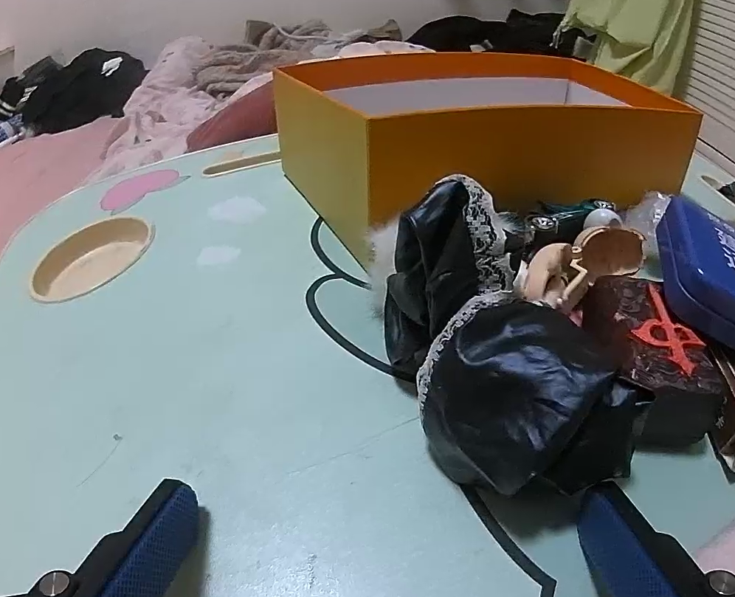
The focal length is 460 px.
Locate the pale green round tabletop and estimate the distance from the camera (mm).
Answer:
[167,379], 142 mm

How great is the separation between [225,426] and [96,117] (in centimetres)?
119.9

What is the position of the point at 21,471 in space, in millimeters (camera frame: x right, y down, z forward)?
(-115, 51, 108)

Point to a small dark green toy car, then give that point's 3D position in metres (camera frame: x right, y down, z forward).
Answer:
(573, 213), at (0.079, -0.035, 0.162)

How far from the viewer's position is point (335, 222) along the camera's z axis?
0.204 metres

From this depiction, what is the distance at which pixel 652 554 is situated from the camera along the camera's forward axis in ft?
0.205

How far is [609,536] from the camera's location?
7.8 cm

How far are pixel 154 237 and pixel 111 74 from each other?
1092mm

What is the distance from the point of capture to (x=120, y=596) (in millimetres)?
61

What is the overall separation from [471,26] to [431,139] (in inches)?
51.48

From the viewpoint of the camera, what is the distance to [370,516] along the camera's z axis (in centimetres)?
10.5

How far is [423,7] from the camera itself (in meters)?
1.175

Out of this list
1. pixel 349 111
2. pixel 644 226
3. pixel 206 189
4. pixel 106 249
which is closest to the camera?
pixel 349 111

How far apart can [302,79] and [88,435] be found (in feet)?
0.705

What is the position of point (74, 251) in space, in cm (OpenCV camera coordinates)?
(-16.8, -3.2, 22.1)

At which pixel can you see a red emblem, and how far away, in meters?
[662, 335], 0.114 meters

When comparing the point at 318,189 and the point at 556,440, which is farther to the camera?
the point at 318,189

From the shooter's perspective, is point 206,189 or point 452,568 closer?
point 452,568

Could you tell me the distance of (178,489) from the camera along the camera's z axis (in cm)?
9.5

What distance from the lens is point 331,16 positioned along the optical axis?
1.151 meters
